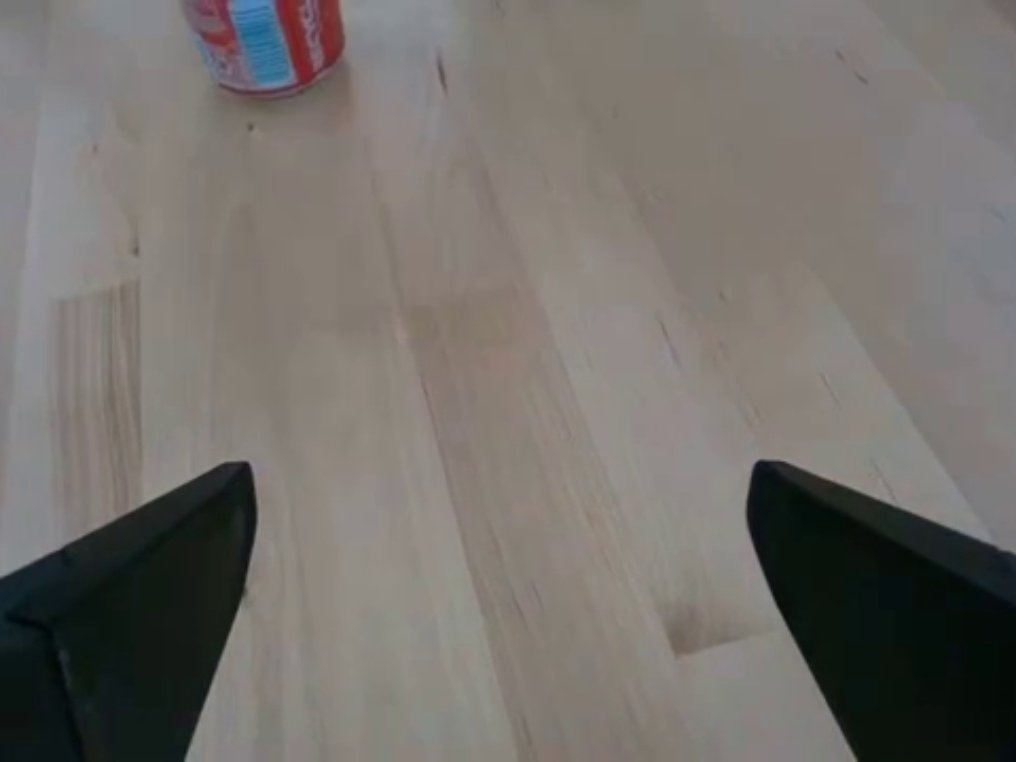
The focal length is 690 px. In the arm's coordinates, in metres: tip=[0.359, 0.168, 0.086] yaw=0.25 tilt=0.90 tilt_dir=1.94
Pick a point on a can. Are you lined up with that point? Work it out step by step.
Can: pixel (271, 41)
Where the gripper would land if it went straight down: (522, 620)
Error right in the picture ≈ -0.092 m
Error up in the picture ≈ 0.232 m
Picture right, in the arm's axes = (cos(yaw), sin(yaw)) = (cos(0.25), sin(0.25)) = (0.969, 0.247)
Picture up, in the arm's axes = (-sin(yaw), cos(yaw)) = (-0.247, 0.969)
Move = error right × picture right + error up × picture up = -0.092 × (0.969, 0.247) + 0.232 × (-0.247, 0.969) = (-0.146, 0.202) m
Goal = tip + move = (0.359, 0.168) + (-0.146, 0.202) = (0.213, 0.370) m
Distance to move = √((-0.146)² + 0.202²) = 0.249 m
Lined up (within 0.02 m)? 0.249 ≥ 0.02, so no
